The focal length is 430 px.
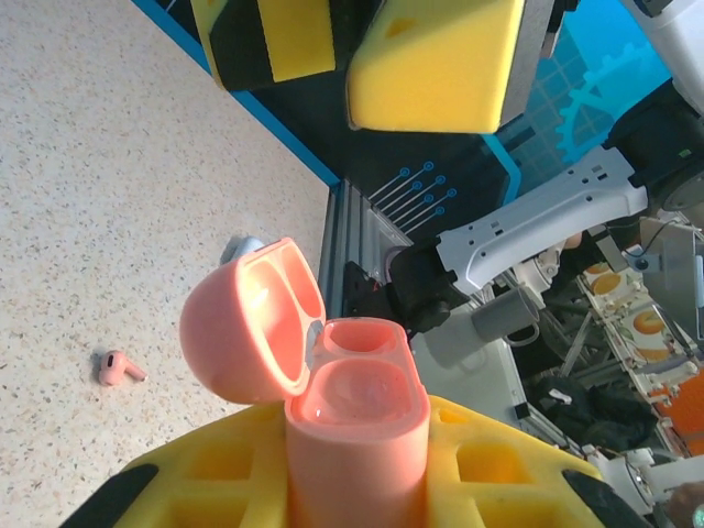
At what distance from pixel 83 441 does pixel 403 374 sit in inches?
10.38

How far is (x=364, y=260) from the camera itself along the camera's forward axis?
0.662 metres

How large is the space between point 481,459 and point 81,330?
0.976ft

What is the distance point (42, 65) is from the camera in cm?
37.3

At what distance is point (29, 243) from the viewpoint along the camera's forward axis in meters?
0.288

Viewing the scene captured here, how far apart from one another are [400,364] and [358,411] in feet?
0.044

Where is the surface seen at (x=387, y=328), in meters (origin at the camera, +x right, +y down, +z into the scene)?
(0.008, 0.014, 0.094)

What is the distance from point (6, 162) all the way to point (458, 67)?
0.347 metres

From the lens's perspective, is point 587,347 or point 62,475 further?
point 587,347

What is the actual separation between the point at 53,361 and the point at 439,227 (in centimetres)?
68.3

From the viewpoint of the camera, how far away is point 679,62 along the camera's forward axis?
0.276 metres

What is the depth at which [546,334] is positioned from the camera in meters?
3.385

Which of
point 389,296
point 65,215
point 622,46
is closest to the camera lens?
point 65,215

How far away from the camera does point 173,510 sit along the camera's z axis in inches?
2.18

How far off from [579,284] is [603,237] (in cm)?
293.8

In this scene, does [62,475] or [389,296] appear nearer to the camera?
[62,475]

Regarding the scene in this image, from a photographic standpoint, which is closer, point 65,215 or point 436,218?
point 65,215

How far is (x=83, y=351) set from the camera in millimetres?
280

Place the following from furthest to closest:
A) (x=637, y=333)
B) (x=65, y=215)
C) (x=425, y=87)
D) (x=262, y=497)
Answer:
(x=637, y=333)
(x=65, y=215)
(x=425, y=87)
(x=262, y=497)

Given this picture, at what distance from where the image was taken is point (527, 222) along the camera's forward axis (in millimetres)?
421

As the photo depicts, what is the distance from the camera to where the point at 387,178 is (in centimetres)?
76.6

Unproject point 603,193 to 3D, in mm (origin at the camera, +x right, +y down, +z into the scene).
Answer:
(230, -64, 388)

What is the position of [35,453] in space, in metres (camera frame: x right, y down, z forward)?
(-0.175, 0.105, 0.234)
